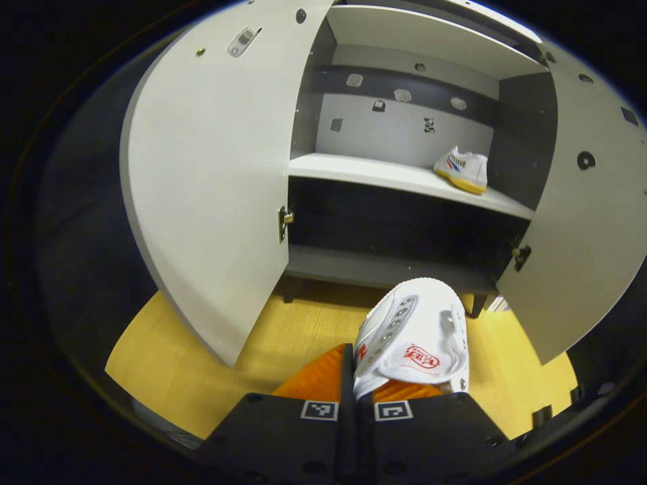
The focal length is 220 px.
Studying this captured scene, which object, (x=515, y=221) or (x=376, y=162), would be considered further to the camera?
(x=376, y=162)

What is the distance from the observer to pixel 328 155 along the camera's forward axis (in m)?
0.466

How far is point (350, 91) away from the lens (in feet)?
1.377

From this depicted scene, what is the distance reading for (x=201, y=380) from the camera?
271 millimetres

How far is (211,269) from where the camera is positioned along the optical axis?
177mm

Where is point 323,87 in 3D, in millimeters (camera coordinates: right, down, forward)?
(-21, -437, 405)

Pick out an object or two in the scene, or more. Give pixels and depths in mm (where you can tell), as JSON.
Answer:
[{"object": "white shoe", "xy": [414, 337]}, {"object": "open shoe cabinet", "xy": [397, 178], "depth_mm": 300}, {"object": "yellow wood floor", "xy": [195, 364], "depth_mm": 299}]

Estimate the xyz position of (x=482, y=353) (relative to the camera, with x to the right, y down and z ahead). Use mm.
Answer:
(325, 271, 304)

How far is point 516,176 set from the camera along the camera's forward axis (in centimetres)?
31.0

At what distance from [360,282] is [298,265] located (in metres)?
0.126

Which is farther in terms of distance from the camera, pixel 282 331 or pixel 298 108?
pixel 282 331

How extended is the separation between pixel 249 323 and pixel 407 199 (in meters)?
0.487

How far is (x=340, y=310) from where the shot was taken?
0.452m

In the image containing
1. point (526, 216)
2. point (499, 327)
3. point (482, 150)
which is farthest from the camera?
point (482, 150)

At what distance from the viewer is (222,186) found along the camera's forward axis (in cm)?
16.9

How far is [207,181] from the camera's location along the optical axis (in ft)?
0.481

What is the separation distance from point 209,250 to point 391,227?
476 mm

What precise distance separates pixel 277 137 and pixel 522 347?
685 millimetres
